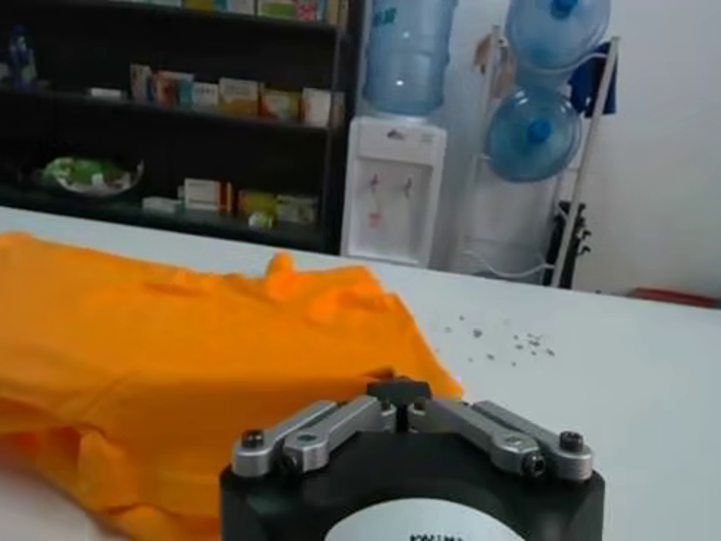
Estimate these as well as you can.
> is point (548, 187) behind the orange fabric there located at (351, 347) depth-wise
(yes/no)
Yes
